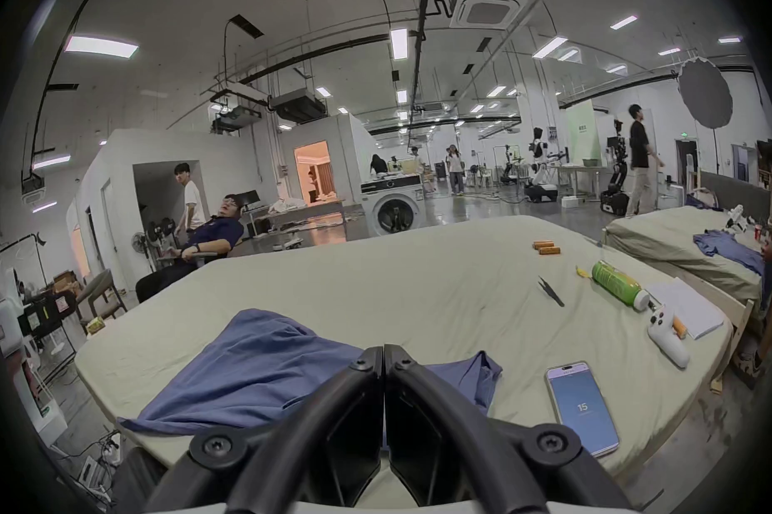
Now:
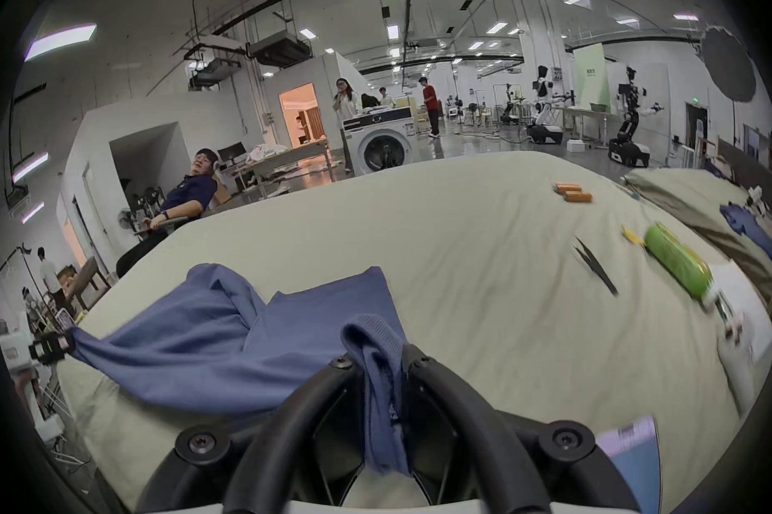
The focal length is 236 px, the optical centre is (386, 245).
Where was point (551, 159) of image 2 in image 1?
[535, 221]
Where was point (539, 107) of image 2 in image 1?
[535, 167]
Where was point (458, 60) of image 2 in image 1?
[460, 123]
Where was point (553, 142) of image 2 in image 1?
[549, 200]
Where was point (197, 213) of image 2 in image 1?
[225, 251]
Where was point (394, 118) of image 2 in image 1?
[405, 184]
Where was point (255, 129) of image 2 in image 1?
[270, 179]
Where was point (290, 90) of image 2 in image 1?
[305, 146]
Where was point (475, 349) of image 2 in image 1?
[474, 335]
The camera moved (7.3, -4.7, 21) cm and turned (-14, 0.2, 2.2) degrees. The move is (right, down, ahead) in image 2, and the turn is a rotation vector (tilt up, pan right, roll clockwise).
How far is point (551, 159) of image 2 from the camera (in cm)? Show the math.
Same point in image 1: (535, 221)
Lens distortion: too large to triangulate
Depth ≈ 74.2 cm
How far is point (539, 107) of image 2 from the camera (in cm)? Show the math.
Same point in image 1: (535, 167)
Lens distortion: too large to triangulate
Depth ≈ 344.7 cm
